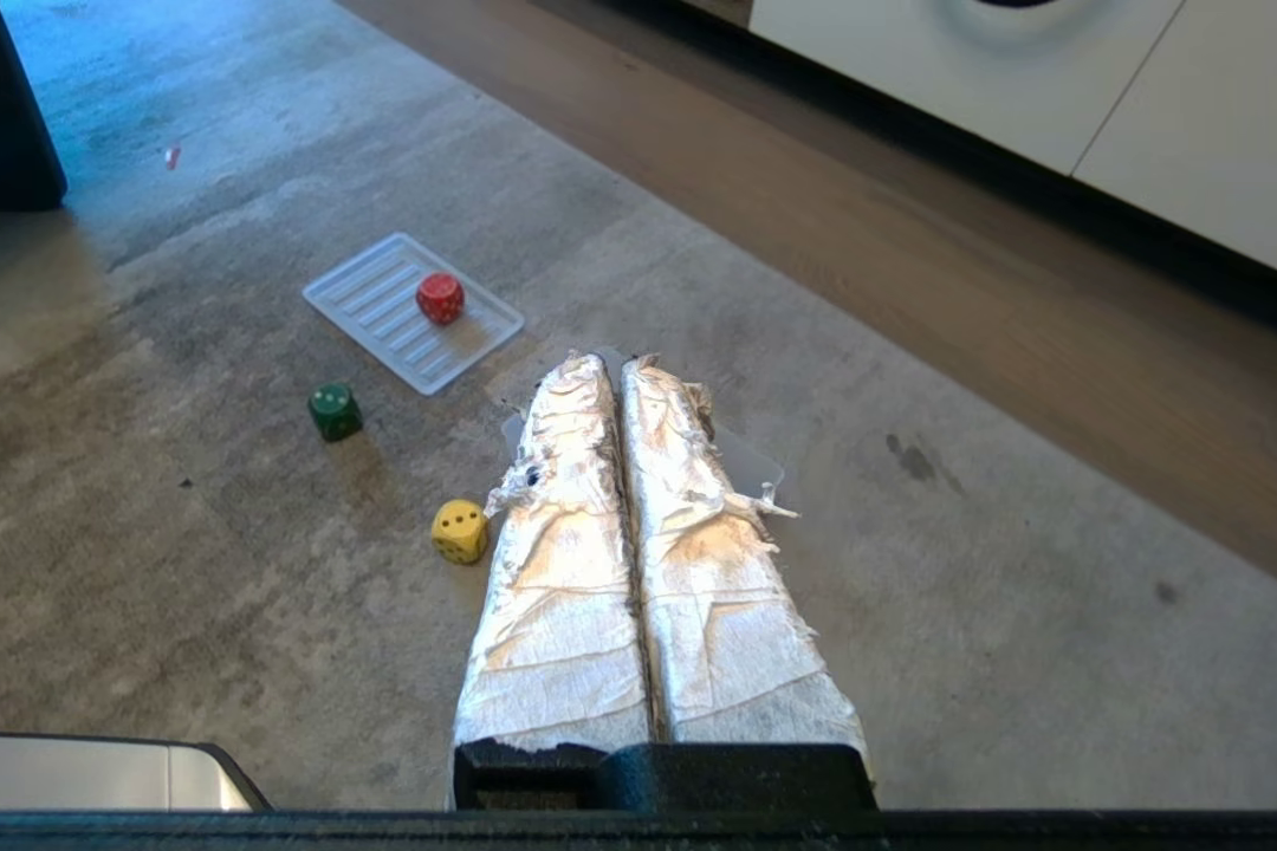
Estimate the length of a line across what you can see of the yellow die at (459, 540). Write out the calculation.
Actual size ≈ 6.6 cm
Opposite edges: (459, 500), (459, 563)
Size in pixels = 563 − 500 = 63 px
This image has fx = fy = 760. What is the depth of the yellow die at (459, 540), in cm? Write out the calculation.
Depth = focal length × actual size / size in pixels = 760 × 6.6 / 63 = 79.6 cm
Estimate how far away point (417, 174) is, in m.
1.24
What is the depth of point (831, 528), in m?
0.85
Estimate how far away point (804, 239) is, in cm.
116.2
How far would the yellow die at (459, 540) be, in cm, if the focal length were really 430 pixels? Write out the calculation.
Depth = focal length × actual size / size in pixels = 430 × 6.6 / 63 = 45.0 cm
